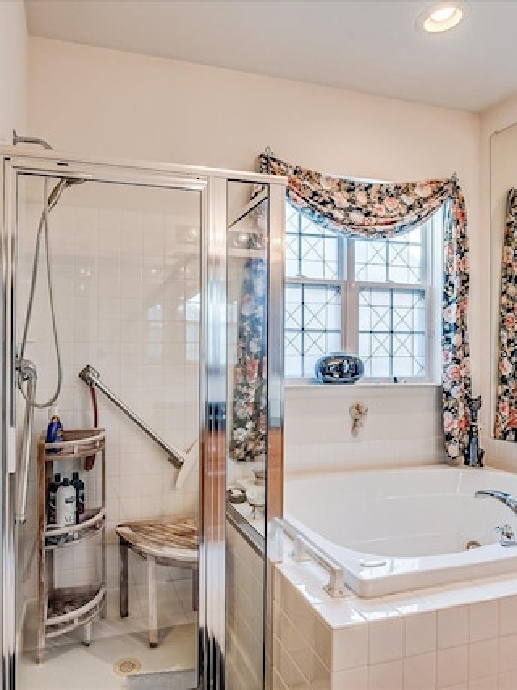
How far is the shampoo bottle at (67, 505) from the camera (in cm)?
174.7
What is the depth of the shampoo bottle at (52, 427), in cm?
177.5
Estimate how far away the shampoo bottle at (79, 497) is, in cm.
181.6
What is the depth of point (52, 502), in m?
1.715
